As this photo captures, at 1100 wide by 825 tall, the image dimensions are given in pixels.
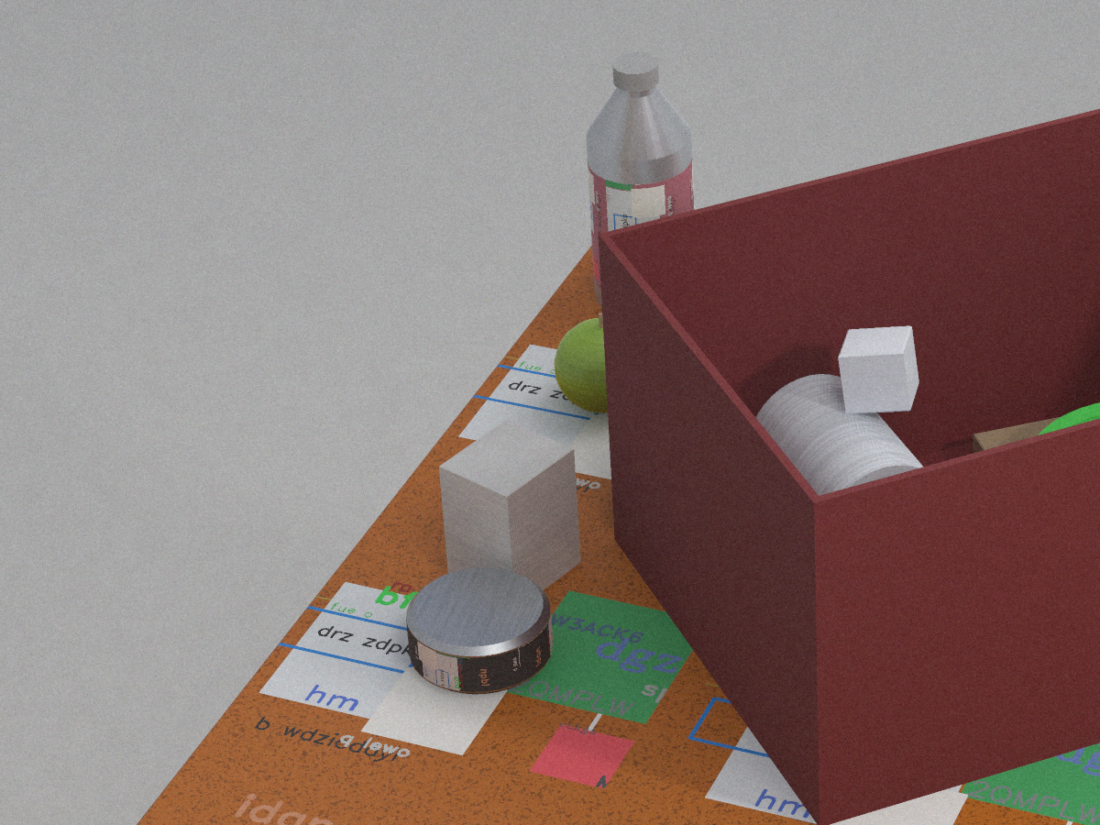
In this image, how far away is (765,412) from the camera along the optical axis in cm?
222.0

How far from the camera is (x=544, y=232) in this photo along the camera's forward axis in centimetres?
418.0

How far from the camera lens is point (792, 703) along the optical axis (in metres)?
2.032

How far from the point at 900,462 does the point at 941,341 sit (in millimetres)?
160

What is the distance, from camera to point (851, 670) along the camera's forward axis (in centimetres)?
198.9

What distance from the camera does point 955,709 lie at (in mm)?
2033

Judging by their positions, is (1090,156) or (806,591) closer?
(806,591)

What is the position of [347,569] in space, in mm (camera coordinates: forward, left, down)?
(2265, 124, 96)

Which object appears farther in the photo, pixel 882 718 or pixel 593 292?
pixel 593 292

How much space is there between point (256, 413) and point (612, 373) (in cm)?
174.6

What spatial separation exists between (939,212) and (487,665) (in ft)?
1.286

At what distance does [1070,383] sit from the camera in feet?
7.683

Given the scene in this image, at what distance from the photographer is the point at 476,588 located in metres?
2.182

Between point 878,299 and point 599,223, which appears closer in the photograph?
point 878,299

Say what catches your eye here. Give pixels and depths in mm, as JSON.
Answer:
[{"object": "can", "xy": [479, 631], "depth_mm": 2148}]

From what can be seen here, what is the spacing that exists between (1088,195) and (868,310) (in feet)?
0.508

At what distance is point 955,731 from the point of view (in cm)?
204.1

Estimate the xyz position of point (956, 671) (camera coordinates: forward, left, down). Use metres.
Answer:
(2.018, -0.222, 0.141)
